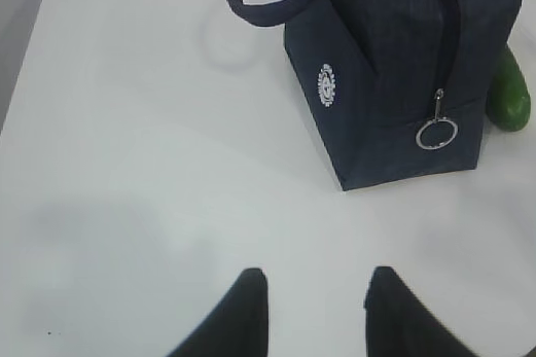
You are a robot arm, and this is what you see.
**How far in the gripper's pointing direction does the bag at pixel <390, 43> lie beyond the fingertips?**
23.6 centimetres.

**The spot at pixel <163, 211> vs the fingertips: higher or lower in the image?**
Higher.

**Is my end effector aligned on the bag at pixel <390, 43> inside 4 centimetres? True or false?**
False.

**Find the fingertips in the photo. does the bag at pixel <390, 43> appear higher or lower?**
Higher.

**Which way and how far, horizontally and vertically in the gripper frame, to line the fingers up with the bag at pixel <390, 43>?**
Right 5.0 centimetres; up 3.1 centimetres.

